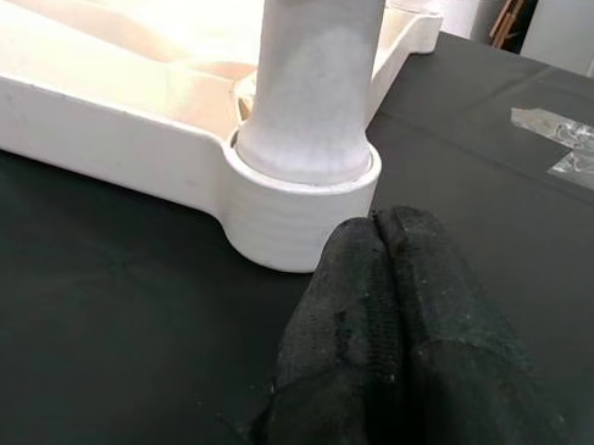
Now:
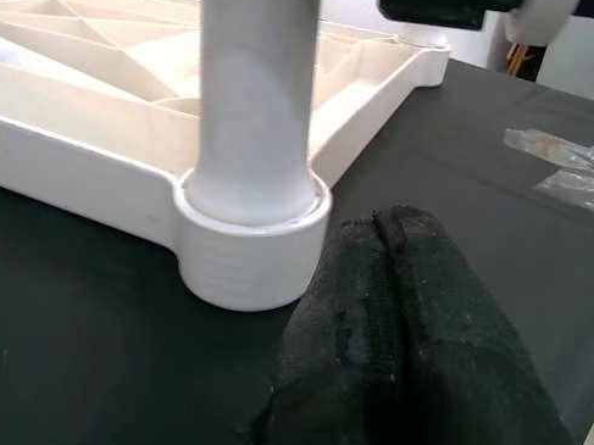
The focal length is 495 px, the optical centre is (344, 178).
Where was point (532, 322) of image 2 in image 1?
[566, 320]
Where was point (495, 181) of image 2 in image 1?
[508, 163]
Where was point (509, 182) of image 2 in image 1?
[521, 164]
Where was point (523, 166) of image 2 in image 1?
[534, 147]
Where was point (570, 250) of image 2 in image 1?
[593, 239]
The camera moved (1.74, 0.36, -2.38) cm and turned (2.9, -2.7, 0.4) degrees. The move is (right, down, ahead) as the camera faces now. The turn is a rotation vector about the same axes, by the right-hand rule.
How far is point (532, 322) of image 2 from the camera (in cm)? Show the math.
Match in image 1: (566, 320)
Lens distortion: small
With the camera's turn undone = (566, 320) rotated by (-2.9, 2.7, -0.4) degrees = (600, 349)
Disparity in x = 600 - 532 = 68 px
Pixels from centre = 600 - 344 = 256 px
Depth = (focal length * move right - pixels from centre * move ahead) / disparity = (495 * 1.74 - 256 * (-2.38)) / 68 = (861.3 - (-609.28)) / 68 = 1470.58 / 68 = 21.6 cm
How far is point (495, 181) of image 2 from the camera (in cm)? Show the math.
Match in image 1: (508, 163)
Lens distortion: small
With the camera's turn undone = (508, 163) rotated by (-2.9, 2.7, -0.4) degrees = (534, 187)
Disparity in x = 534 - 495 = 39 px
Pixels from centre = 534 - 344 = 190 px
Depth = (focal length * move right - pixels from centre * move ahead) / disparity = (495 * 1.74 - 190 * (-2.38)) / 39 = (861.3 - (-452.2)) / 39 = 1313.5 / 39 = 33.7 cm
